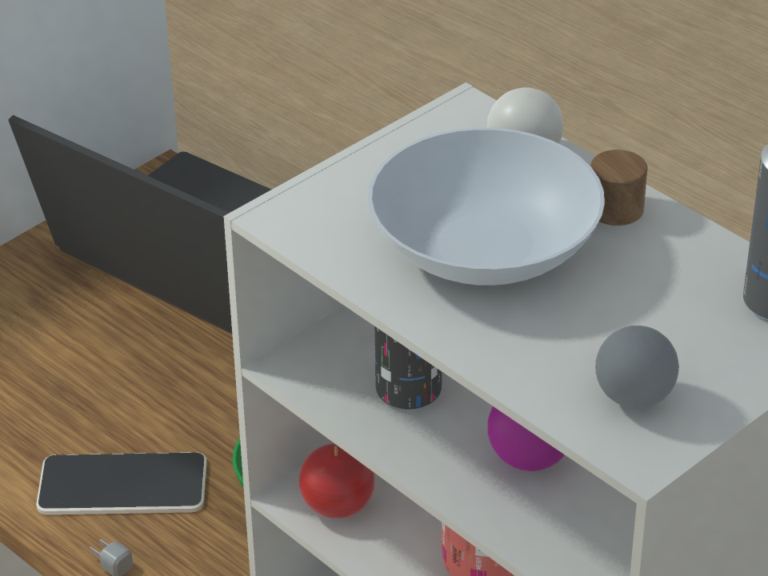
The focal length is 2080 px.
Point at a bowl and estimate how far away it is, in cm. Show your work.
Position in the image: (486, 204)
Endpoints: (370, 206), (603, 206)
Apparent size = 603 - 370 = 233 px
Physical size ~ 17.2 cm
Distance from the camera = focal length * physical size / apparent size = 2080 * 17.2 / 233 = 153.5 cm
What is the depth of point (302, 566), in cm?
189.9
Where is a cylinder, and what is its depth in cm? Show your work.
Position in the image: (622, 186)
Endpoints: (616, 150), (628, 223)
Apparent size = sqrt((628 - 616)**2 + (223 - 150)**2) = 74 px
Physical size ~ 5.7 cm
Distance from the camera = focal length * physical size / apparent size = 2080 * 5.7 / 74 = 160.2 cm
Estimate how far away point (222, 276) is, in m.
2.12
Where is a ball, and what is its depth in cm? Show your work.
Position in the image: (637, 366)
Endpoints: (618, 330), (655, 403)
Apparent size = sqrt((655 - 618)**2 + (403 - 330)**2) = 82 px
Physical size ~ 5.6 cm
Distance from the camera = focal length * physical size / apparent size = 2080 * 5.6 / 82 = 142.0 cm
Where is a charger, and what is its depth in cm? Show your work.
Position in the image: (114, 558)
Endpoints: (103, 568), (120, 544)
Apparent size = sqrt((120 - 103)**2 + (568 - 544)**2) = 29 px
Physical size ~ 2.7 cm
Distance from the camera = focal length * physical size / apparent size = 2080 * 2.7 / 29 = 193.7 cm
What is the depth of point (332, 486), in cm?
173.4
